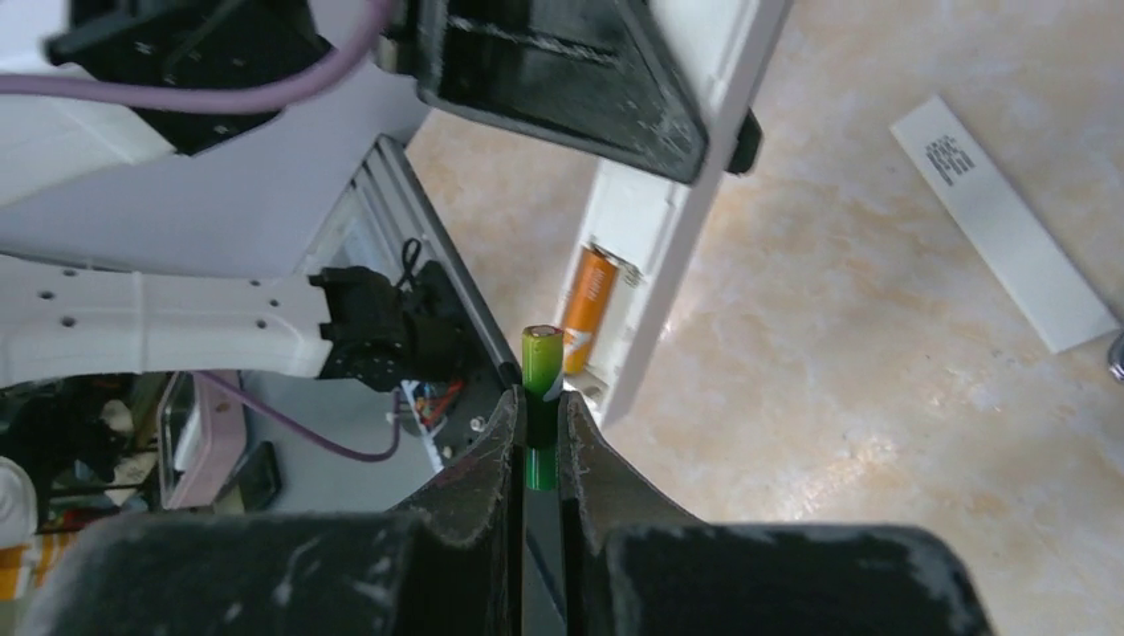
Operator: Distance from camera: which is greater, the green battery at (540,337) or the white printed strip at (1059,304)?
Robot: white printed strip
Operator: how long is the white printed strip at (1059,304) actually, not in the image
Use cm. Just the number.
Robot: 14.9
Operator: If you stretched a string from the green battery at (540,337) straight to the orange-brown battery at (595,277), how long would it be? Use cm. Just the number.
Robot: 4.6
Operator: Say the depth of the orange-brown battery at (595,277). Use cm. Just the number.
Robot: 17.4
